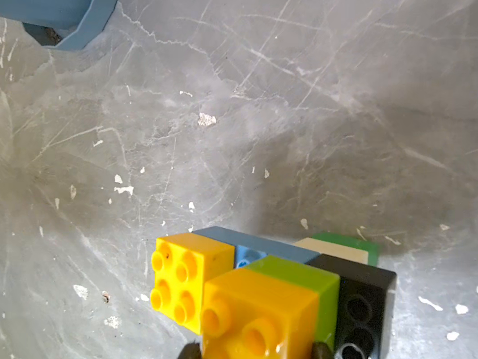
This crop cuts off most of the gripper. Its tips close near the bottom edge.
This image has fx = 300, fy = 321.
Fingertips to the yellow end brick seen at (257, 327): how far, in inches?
1.1 in
